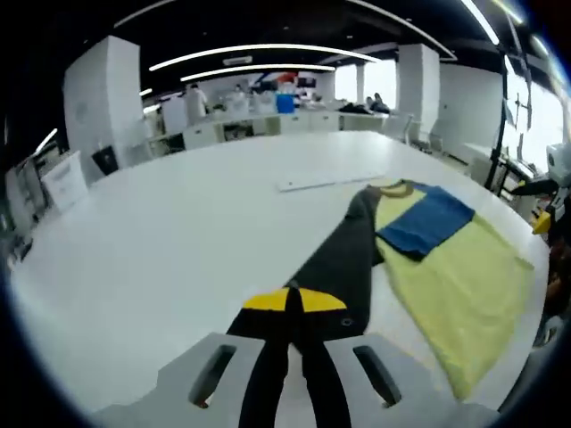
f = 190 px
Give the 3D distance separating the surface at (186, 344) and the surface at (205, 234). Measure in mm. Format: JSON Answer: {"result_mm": 190}
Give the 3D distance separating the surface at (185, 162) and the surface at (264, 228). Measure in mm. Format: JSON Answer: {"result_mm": 553}
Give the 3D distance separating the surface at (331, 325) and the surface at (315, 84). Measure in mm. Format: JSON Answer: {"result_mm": 5855}
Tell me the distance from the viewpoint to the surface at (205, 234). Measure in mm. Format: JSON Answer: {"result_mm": 297}
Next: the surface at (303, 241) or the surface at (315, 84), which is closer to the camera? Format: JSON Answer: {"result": "surface at (303, 241)"}
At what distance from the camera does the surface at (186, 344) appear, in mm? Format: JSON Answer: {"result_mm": 142}
